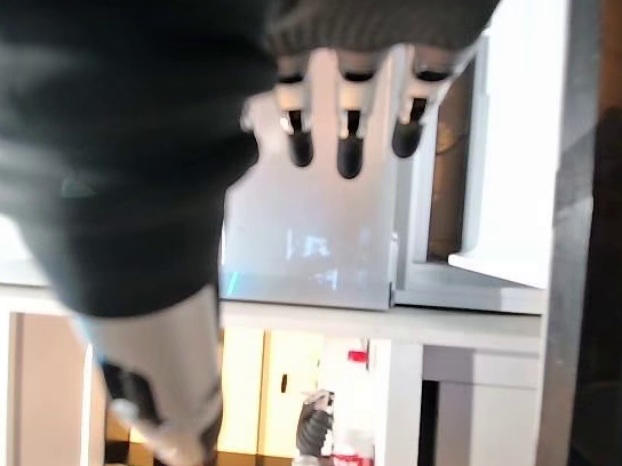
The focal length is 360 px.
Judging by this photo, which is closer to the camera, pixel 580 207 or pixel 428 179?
pixel 580 207

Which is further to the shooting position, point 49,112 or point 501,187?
point 501,187

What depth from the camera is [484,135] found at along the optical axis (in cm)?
57.5

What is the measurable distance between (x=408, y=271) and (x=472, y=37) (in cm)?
51.4

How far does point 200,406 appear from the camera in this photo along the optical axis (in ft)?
0.29

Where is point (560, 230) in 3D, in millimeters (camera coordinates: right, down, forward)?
(105, -1, 156)

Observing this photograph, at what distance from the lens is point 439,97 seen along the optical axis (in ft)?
0.46

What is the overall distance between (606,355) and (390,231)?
0.40 metres

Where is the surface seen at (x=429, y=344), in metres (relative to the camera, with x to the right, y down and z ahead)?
(0.142, 0.134, 0.431)

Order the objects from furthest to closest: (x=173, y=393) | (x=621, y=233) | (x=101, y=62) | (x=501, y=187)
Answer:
(x=501, y=187) → (x=621, y=233) → (x=173, y=393) → (x=101, y=62)

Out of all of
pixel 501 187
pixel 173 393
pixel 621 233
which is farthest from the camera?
pixel 501 187

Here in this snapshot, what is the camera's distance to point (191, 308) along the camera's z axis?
0.241 feet

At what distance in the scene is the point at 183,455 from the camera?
0.09 metres

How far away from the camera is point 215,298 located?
0.08 m

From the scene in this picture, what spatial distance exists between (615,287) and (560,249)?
2.4cm

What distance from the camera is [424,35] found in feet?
0.29

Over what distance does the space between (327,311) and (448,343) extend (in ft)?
0.52

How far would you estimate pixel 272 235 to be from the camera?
1.735 feet

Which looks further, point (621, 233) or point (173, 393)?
point (621, 233)

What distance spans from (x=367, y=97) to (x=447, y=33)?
6.8 cm

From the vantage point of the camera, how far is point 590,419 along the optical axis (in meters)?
0.14

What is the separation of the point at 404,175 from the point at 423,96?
1.510 feet

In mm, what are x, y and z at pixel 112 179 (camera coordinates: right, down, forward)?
(-30, -8, 55)
